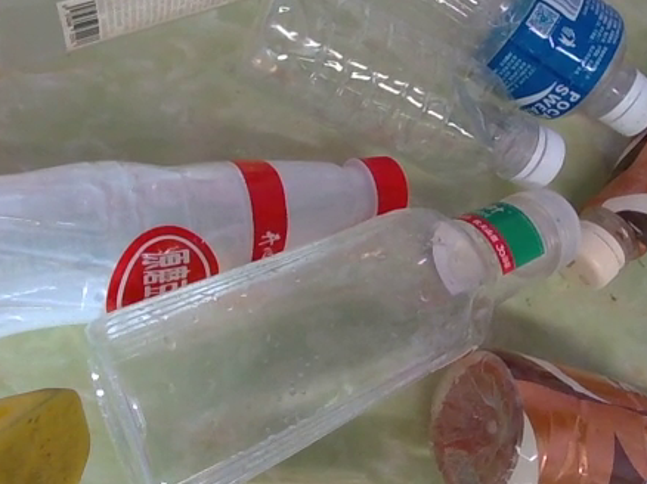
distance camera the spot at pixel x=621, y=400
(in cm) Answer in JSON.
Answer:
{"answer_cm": 22.0}
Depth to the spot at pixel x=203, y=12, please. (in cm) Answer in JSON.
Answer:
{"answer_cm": 26.9}
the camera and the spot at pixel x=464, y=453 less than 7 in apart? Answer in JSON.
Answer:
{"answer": false}
